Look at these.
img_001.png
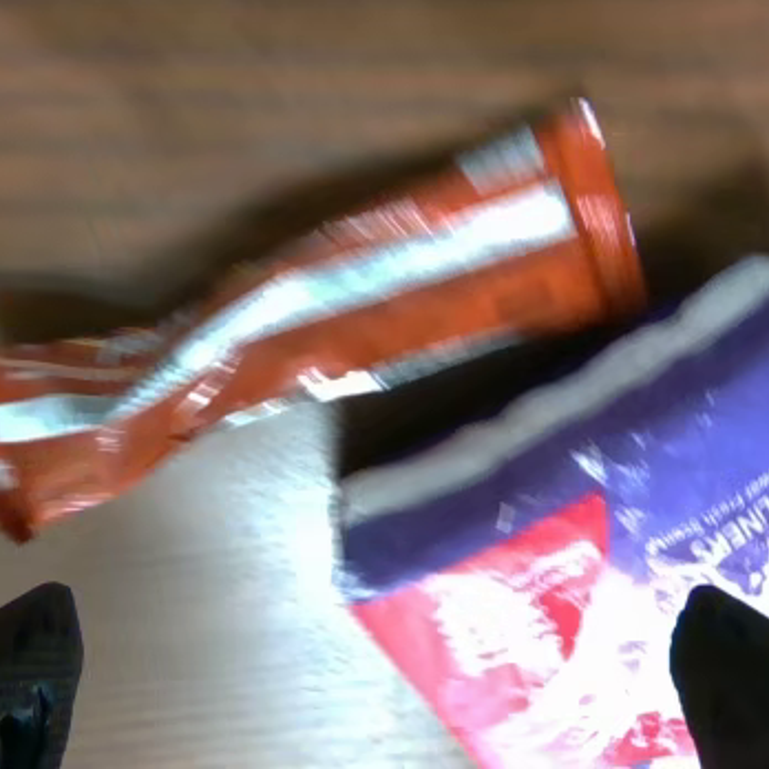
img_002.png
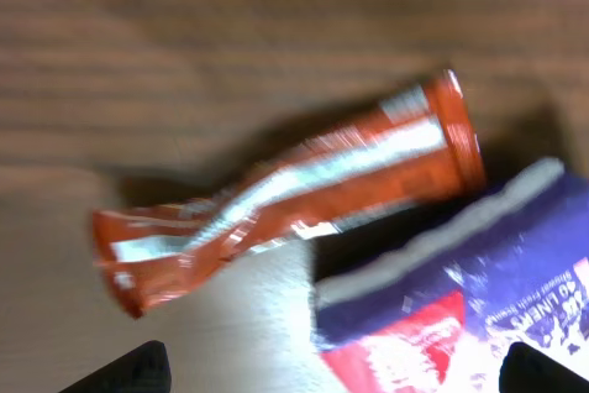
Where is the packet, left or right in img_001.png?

Right.

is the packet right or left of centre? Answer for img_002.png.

Right.

